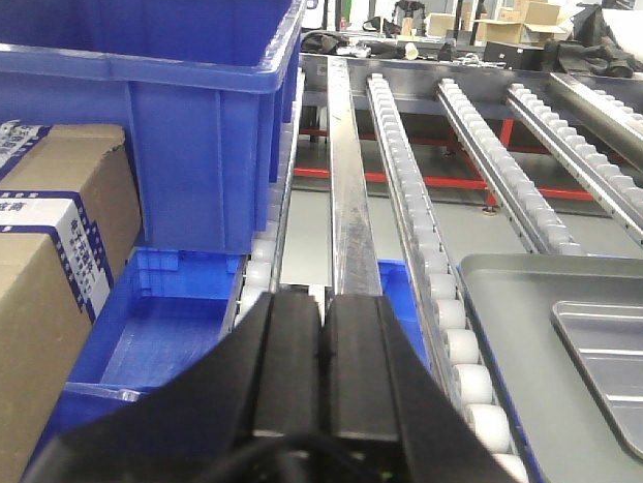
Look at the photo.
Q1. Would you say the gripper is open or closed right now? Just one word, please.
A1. Closed

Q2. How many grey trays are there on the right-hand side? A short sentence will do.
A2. There is one grey tray on the right.

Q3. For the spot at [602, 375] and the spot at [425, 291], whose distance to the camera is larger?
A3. The spot at [425, 291] is the more distant one.

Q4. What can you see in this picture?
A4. A dark gripper reaches over metal rails lined with small white rollers, with blue bins and cardboard boxes on the left and a grey tray on the right.

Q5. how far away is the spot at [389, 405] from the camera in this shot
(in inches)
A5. I'd estimate 3.1 inches.

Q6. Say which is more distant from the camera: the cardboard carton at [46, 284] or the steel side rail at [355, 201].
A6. The steel side rail, I'd say.

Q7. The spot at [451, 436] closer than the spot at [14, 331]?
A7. Yep

